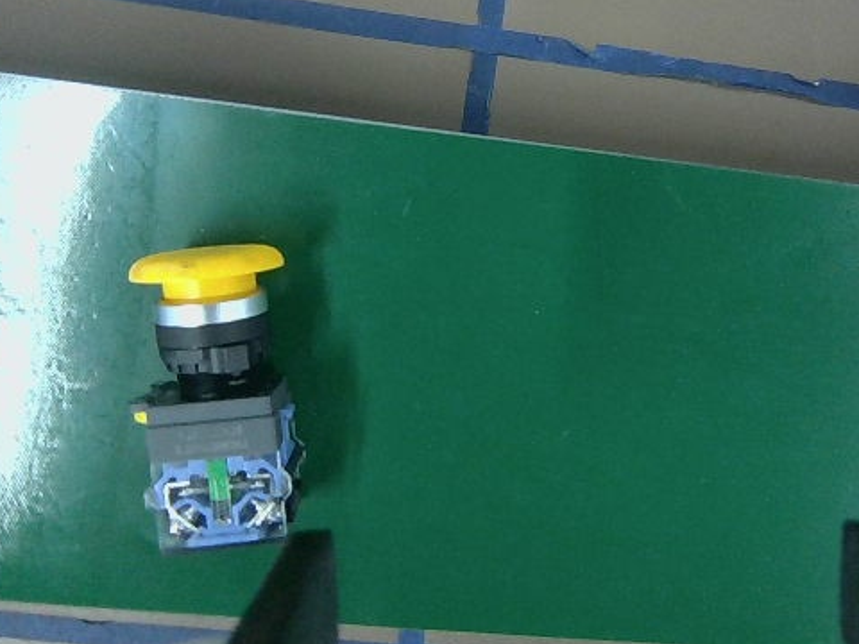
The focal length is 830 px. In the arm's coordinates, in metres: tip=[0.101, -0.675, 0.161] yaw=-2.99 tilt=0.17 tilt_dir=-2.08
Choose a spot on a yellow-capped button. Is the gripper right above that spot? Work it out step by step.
Yellow-capped button: pixel (204, 274)
Where the gripper would land: (528, 438)
Gap right in the image ≈ -0.089 m
Gap up in the image ≈ 0.052 m
Image right, in the arm's axes = (cos(yaw), sin(yaw)) = (cos(-2.99), sin(-2.99)) = (-0.989, -0.151)
Image up, in the arm's axes = (-sin(yaw), cos(yaw)) = (0.151, -0.989)
Move = gap right × image right + gap up × image up = -0.089 × (-0.989, -0.151) + 0.052 × (0.151, -0.989) = (0.096, -0.038) m
New position = tip + move = (0.101, -0.675) + (0.096, -0.038) = (0.197, -0.713) m
Length of the move = √(0.096² + (-0.038)²) = 0.103 m
Lined up (within 0.02 m)? 0.103 ≥ 0.02, so no
